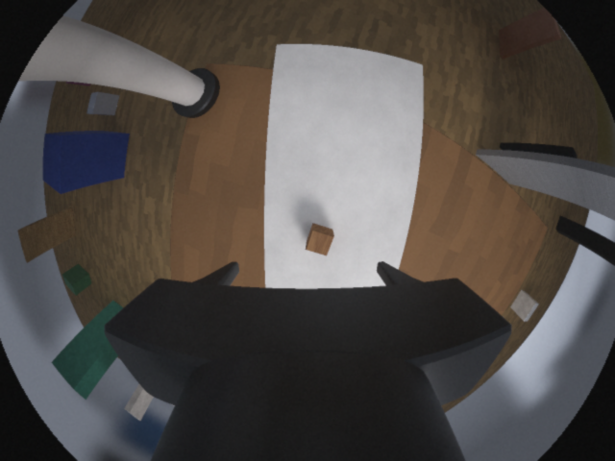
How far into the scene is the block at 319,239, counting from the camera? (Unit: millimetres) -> It's about 296 mm away.
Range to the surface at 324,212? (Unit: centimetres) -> The depth is 32 cm.
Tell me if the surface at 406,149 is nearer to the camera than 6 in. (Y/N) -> N
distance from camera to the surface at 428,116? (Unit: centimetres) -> Approximately 94 cm.
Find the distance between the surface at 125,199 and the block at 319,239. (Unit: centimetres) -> They're about 182 cm apart.
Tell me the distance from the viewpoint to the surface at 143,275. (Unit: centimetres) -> Around 144 cm.
